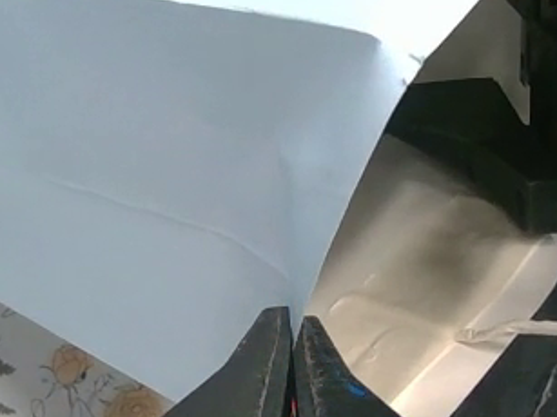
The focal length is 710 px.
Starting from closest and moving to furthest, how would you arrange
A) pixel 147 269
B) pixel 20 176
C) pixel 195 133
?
pixel 195 133, pixel 147 269, pixel 20 176

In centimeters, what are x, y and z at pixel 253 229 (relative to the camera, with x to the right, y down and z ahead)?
(-0.5, 0.4, 14.0)

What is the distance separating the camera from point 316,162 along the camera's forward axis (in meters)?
0.125

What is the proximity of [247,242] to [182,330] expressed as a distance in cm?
3.8

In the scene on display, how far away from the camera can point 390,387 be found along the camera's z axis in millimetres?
190

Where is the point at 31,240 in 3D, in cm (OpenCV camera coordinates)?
(-6.9, 0.9, 20.0)

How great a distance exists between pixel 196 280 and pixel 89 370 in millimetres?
208

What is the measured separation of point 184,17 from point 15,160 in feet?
0.256

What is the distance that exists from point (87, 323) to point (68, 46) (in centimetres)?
7.9

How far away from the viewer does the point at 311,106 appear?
4.83 inches

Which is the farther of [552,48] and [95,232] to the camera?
[552,48]

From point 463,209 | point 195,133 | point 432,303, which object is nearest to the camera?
point 195,133

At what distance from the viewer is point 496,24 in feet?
0.934

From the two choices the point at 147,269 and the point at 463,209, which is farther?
the point at 463,209

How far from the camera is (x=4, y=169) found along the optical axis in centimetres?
19.3

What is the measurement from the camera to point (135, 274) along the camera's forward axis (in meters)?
0.173

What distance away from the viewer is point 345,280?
0.237 m

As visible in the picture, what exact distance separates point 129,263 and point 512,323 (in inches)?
4.40

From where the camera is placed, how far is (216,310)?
157 mm

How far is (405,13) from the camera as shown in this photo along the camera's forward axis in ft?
0.377

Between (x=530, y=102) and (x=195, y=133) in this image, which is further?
(x=530, y=102)

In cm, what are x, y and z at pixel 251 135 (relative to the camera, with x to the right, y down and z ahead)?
(-0.5, -1.3, 13.3)

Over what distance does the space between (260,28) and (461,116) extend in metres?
0.168
